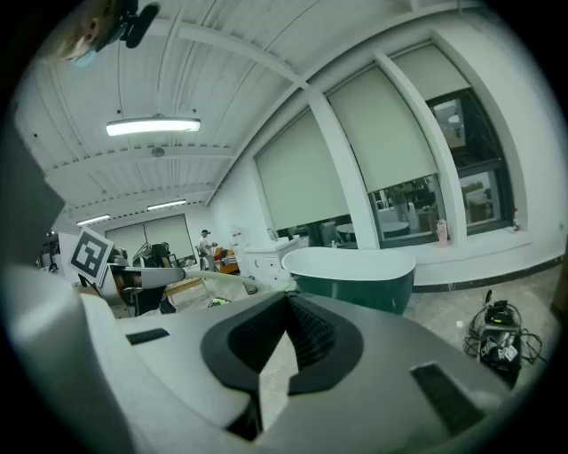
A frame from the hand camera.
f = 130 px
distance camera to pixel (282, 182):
219.1 centimetres.
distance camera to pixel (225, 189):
355.8 centimetres.
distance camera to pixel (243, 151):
254.6 centimetres.
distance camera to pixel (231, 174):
314.5 centimetres.
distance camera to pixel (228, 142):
225.8 centimetres.
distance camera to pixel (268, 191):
251.5 centimetres.
